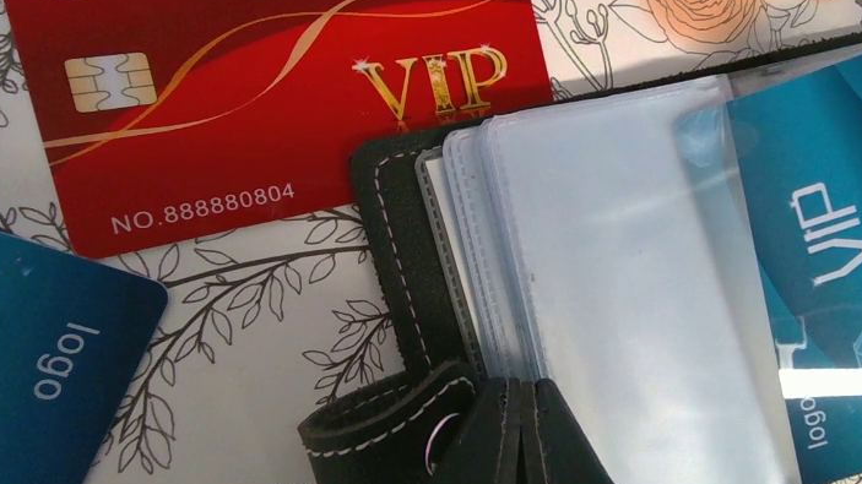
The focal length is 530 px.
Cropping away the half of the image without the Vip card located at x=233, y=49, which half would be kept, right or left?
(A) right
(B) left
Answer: (B) left
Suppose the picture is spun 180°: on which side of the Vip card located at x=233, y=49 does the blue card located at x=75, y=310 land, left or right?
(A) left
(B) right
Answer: (B) right
